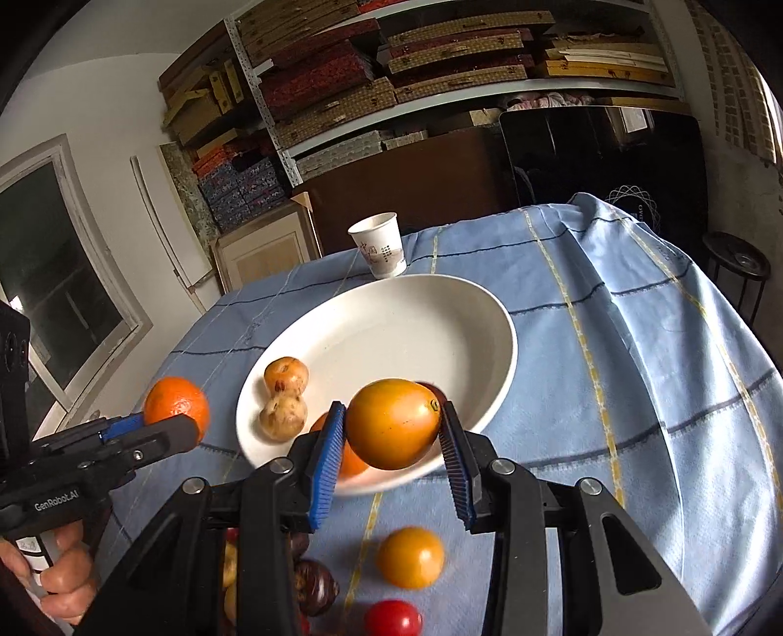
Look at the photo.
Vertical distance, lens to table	187 millimeters.
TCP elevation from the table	85 millimeters.
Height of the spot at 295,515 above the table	124 millimeters.
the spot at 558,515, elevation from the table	98 millimeters.
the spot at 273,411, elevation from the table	39 millimeters.
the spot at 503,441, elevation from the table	0 millimeters.
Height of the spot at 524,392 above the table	0 millimeters.
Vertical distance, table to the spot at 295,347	21 millimeters.
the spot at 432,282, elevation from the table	29 millimeters.
